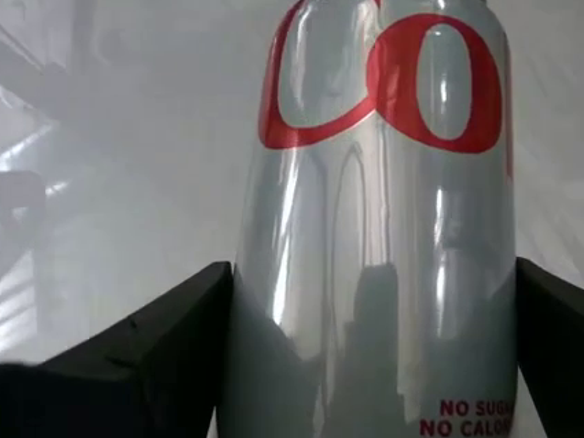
depth check: the point at (x=226, y=343) vs the point at (x=62, y=37), which is farther
Answer in a sentence.

The point at (x=62, y=37) is more distant.

Please give distance of the point at (x=467, y=122) from the point at (x=62, y=37). Tell me briefly.

Estimated: 31 centimeters.

Say the depth of the point at (x=95, y=249). Answer in a sentence.

I'd say 23 centimeters.

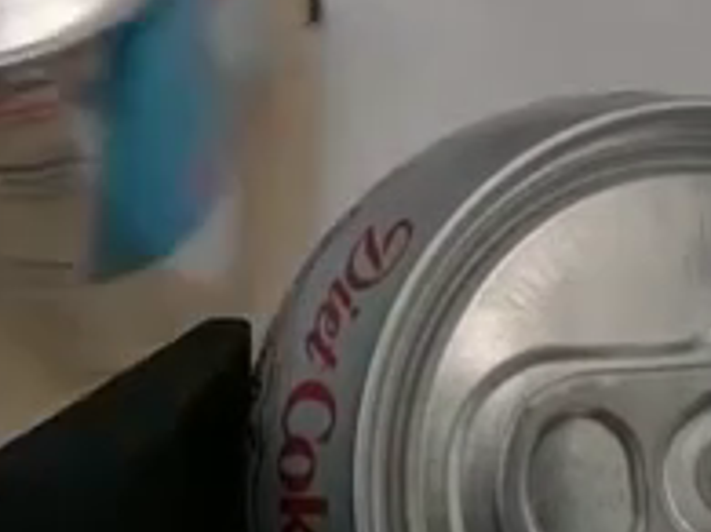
depth check: the point at (x=176, y=111) vs the point at (x=180, y=373), which is farther
Answer in a sentence.

The point at (x=176, y=111) is more distant.

Please give distance of the point at (x=176, y=111) from the point at (x=599, y=315). Tell me briefly.

Estimated: 11 centimeters.

Say the depth of the point at (x=599, y=315). Answer in a sentence.

I'd say 9 centimeters.

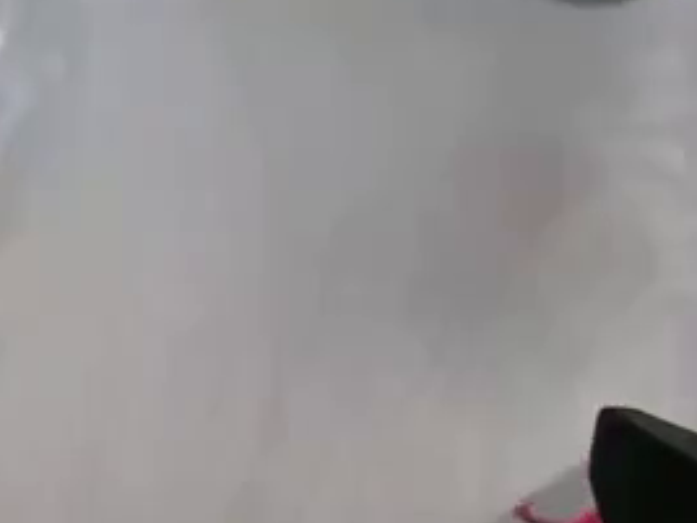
Please give distance of the point at (x=396, y=344) from the point at (x=170, y=188). Tell me briefly.

Estimated: 14 centimeters.

Say the depth of the point at (x=66, y=175). Answer in a sentence.

I'd say 43 centimeters.

